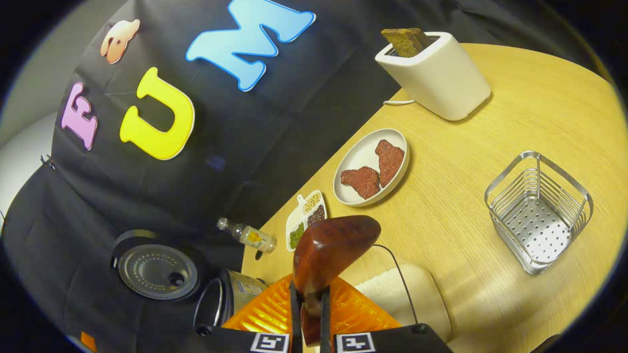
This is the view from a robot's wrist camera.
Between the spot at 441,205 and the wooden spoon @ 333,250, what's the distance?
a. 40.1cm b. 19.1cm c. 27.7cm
c.
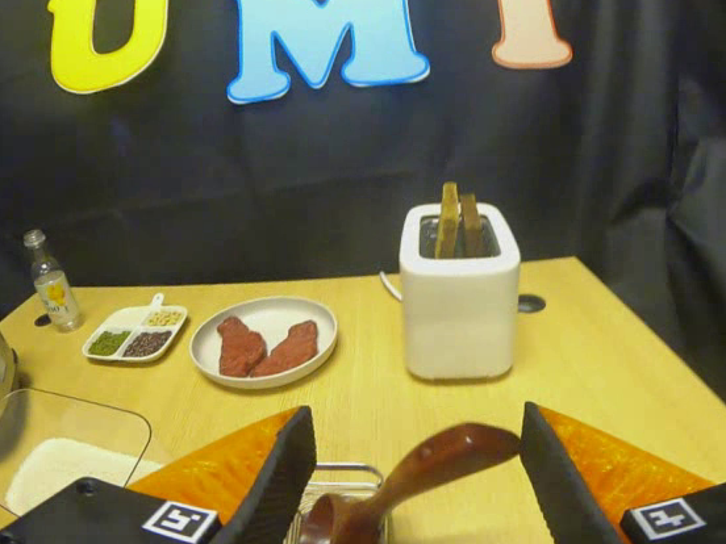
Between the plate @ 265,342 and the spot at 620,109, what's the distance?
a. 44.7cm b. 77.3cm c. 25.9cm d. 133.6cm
b.
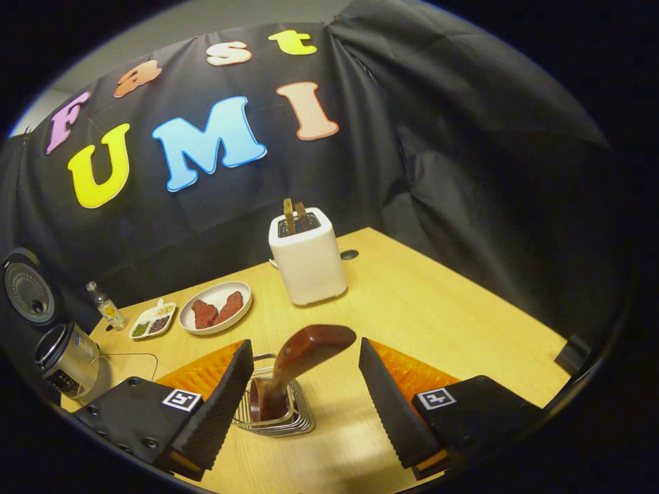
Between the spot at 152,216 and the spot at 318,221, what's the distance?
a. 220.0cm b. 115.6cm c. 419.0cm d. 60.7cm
d.
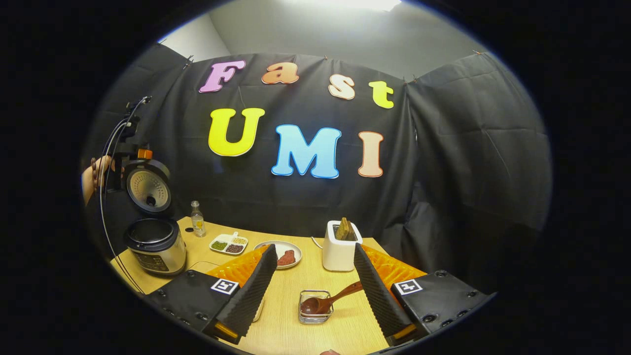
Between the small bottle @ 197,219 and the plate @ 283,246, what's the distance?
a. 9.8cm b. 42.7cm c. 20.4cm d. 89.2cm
b.
